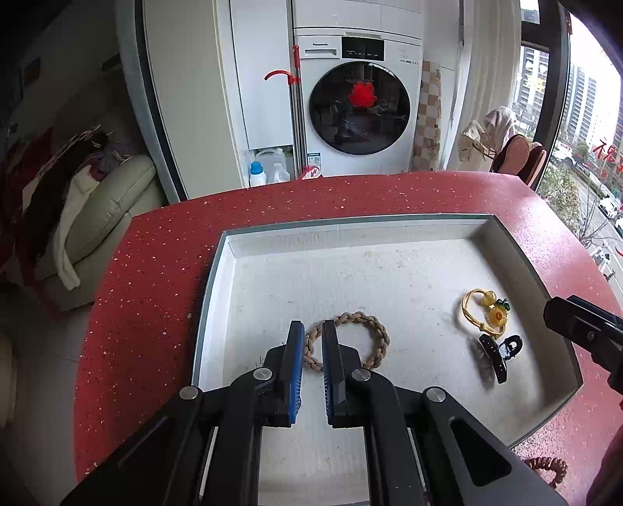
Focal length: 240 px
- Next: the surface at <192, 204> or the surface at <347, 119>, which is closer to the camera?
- The surface at <192, 204>.
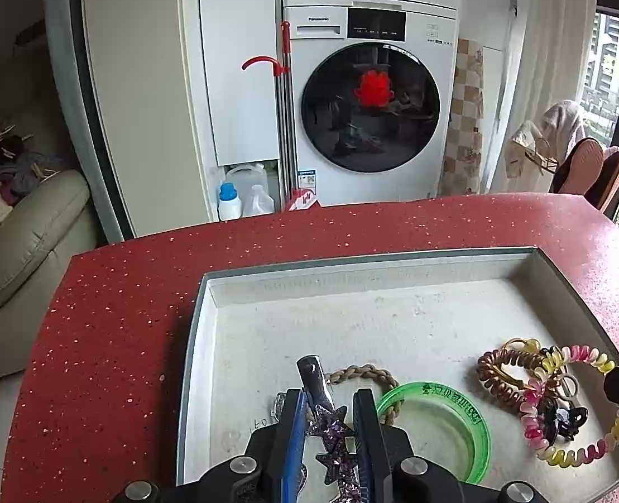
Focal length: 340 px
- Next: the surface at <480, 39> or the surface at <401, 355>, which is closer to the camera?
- The surface at <401, 355>.
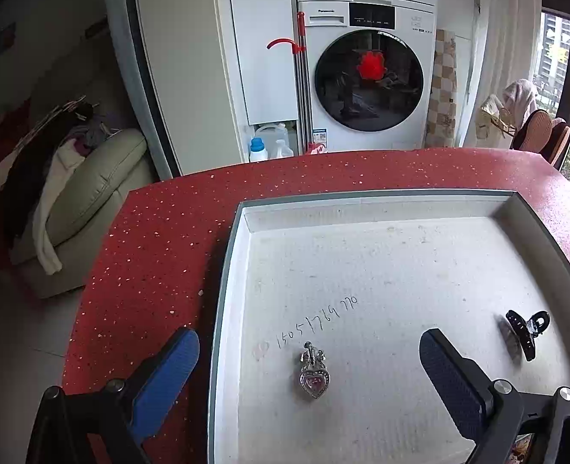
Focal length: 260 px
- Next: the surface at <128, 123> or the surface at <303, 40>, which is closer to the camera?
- The surface at <303, 40>.
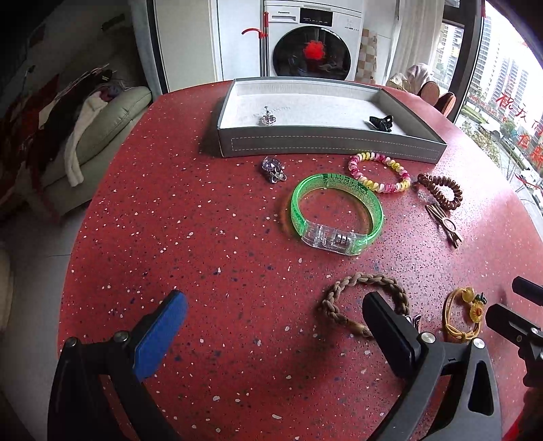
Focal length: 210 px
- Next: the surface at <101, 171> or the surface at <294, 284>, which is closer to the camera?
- The surface at <294, 284>.
